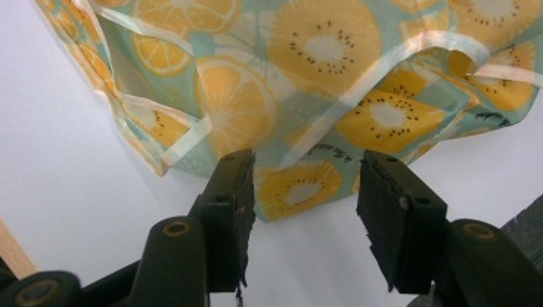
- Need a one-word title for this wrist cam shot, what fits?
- Citrus
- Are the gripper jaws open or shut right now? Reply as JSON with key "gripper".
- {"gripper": "open"}
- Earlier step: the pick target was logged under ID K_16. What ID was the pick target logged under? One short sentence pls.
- The pick target was logged under ID K_16.
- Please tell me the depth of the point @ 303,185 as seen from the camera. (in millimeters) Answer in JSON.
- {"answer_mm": 170}
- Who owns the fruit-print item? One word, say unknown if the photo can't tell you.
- Unknown
